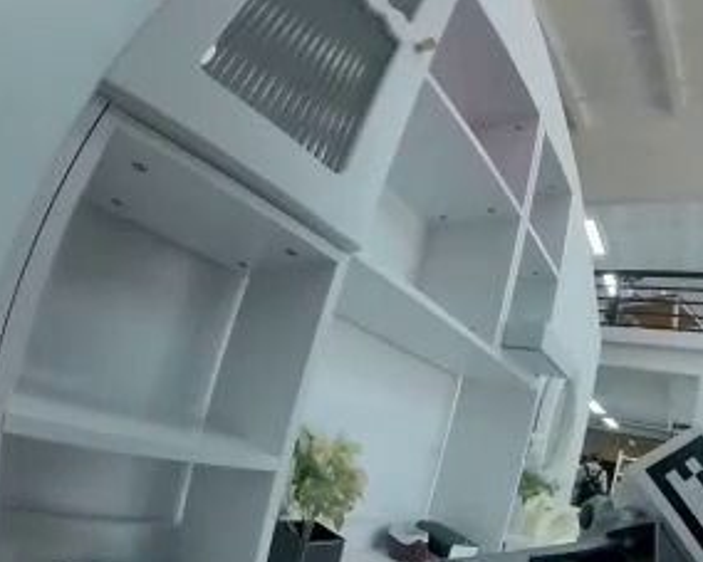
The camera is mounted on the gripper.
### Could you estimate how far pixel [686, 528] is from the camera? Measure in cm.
Roughly 10.4 cm from the viewpoint.

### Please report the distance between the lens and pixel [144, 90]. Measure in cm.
About 30.0 cm.

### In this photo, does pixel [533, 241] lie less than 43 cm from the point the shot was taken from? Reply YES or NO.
NO

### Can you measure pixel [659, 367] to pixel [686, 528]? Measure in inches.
Roughly 180.4 in.

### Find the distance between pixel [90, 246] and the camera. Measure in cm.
Around 47.7 cm.

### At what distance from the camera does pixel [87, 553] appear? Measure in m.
Approximately 0.393 m.

